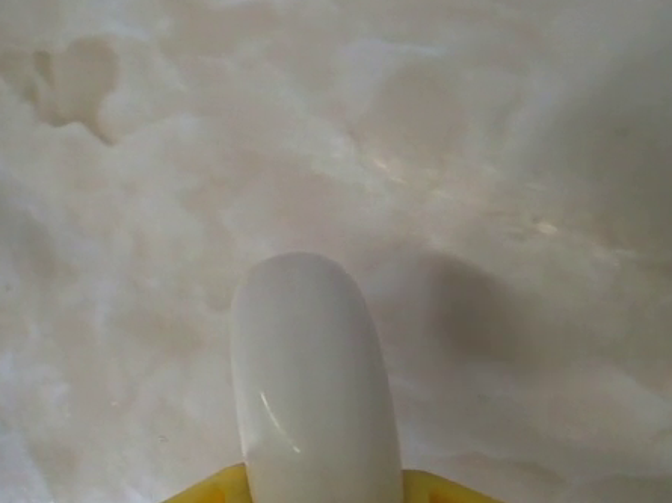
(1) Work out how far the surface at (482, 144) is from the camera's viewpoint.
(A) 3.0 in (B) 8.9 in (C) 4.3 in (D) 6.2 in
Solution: (C)
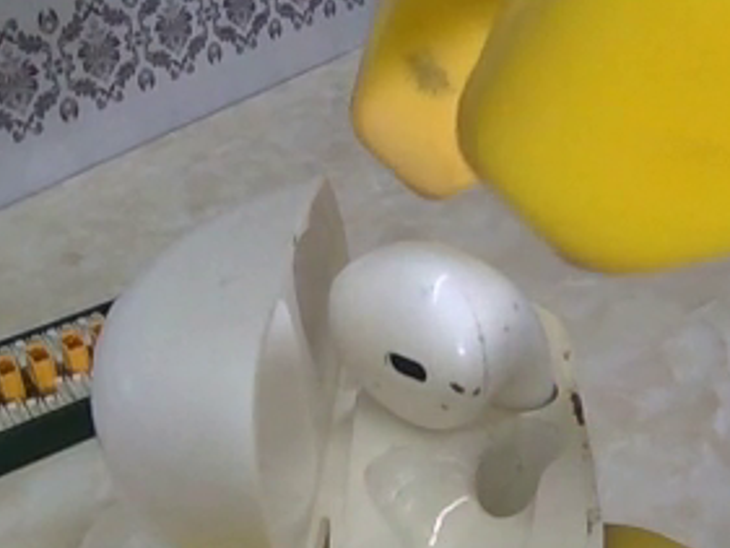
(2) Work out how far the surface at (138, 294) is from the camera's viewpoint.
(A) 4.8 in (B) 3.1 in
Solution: (B)
